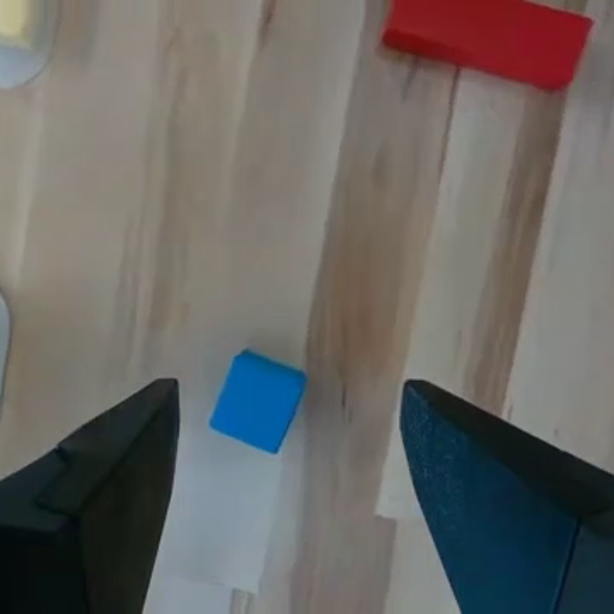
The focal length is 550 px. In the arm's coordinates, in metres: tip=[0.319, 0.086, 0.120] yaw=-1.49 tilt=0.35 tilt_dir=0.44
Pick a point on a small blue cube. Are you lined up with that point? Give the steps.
Small blue cube: pixel (266, 384)
Where the gripper would land: (313, 349)
Offset right in the picture ~ -0.018 m
Offset up in the picture ~ -0.012 m
Picture right, in the arm's axes = (cos(yaw), sin(yaw)) = (cos(-1.49), sin(-1.49)) = (0.081, -0.997)
Picture up, in the arm's axes = (-sin(yaw), cos(yaw)) = (0.997, 0.081)
Move = offset right * picture right + offset up * picture up = -0.018 * (0.081, -0.997) + (-0.012) * (0.997, 0.081) = (-0.013, 0.017) m
Goal = tip + move = (0.319, 0.086) + (-0.013, 0.017) = (0.306, 0.103) m
Length of the move = sqrt((-0.013)**2 + 0.017**2) = 0.021 m
Lined up (within 0.02 m)? 0.021 >= 0.02, so no
